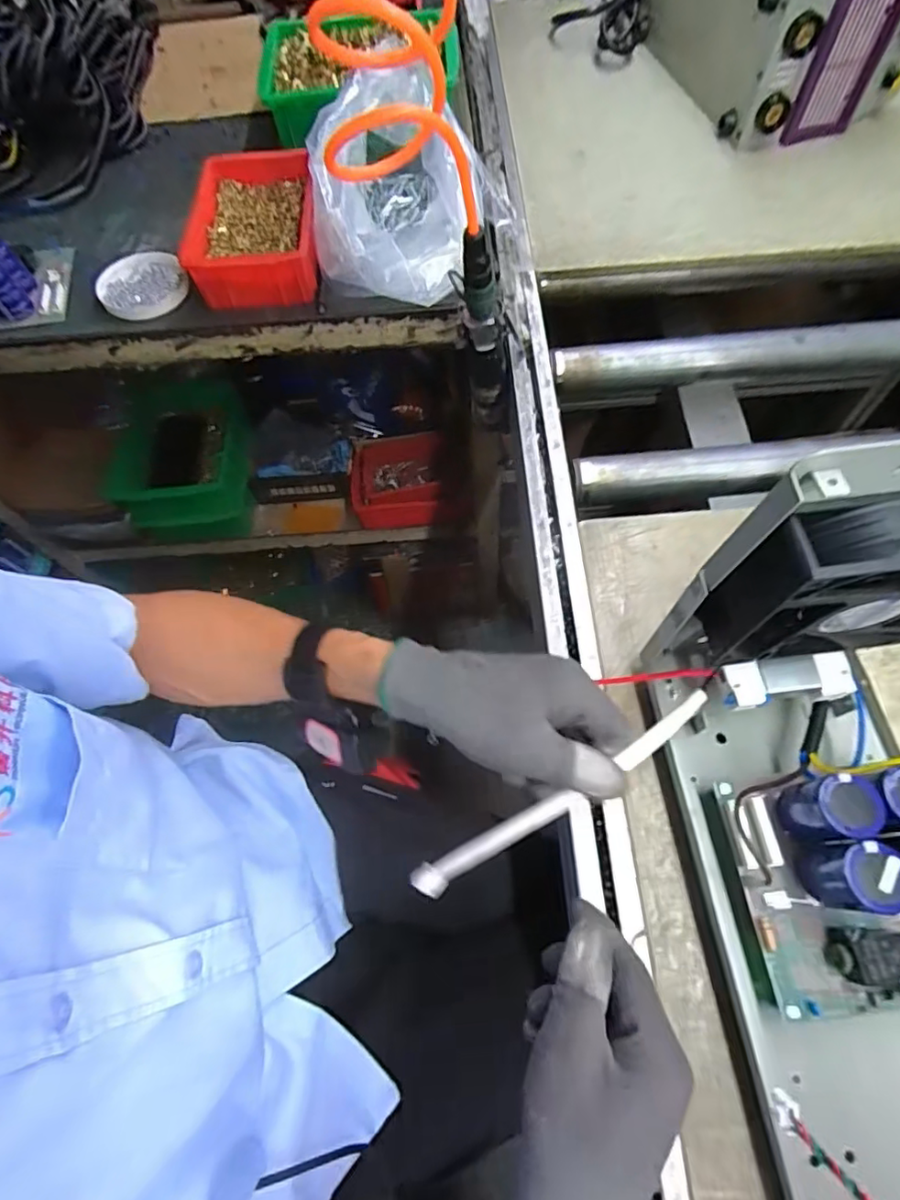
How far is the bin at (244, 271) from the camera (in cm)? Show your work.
Endpoints: (250, 151), (250, 309)
Real size: about 18.3 cm
Apparent size = 309 - 151 = 158 px
Focal length: about 560 px
Depth = focal length * real size / apparent size = 560 * 18.3 / 158 = 64.9 cm
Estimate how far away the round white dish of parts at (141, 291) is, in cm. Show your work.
Endpoints: (94, 288), (189, 287)
Real size: about 11.2 cm
Apparent size = sqrt((189 - 94)^2 + (288 - 287)^2) = 95 px
Depth = focal length * real size / apparent size = 560 * 11.2 / 95 = 66.0 cm
